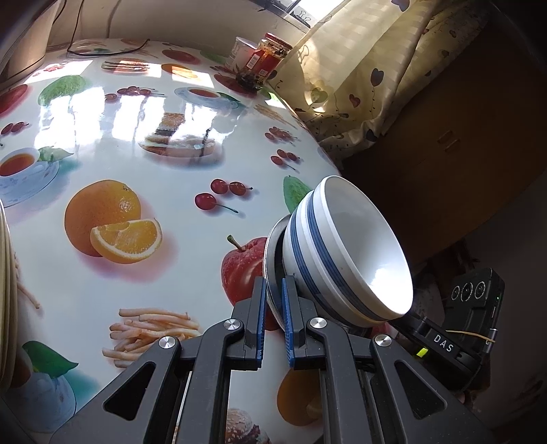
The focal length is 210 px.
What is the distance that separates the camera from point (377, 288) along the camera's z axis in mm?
157

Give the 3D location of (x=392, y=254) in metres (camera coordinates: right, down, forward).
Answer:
(0.109, 0.022, 0.166)

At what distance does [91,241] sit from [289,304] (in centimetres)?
13.4

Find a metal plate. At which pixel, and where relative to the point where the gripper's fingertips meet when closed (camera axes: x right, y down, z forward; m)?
(272, 253), offset (0.000, -0.020, 0.000)

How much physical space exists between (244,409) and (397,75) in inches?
28.53

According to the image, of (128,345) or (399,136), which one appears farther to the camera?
(399,136)

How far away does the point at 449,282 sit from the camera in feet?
3.000

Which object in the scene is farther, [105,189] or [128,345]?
[105,189]

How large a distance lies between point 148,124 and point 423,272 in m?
1.401

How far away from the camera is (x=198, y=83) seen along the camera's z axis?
28.2 cm

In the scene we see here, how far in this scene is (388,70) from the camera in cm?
40.5

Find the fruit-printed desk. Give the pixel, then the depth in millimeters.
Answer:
(137, 143), 161 millimeters

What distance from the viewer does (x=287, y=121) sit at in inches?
15.17

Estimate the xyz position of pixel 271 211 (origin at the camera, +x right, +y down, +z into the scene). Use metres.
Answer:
(0.000, -0.019, 0.224)

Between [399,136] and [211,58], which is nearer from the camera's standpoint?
[211,58]

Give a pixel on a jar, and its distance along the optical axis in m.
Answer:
(267, 61), 0.324 m

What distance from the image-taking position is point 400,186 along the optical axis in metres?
0.836

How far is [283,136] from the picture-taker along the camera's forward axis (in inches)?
13.25

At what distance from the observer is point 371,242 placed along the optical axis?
17.2 centimetres

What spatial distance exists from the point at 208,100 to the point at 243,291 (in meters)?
0.281
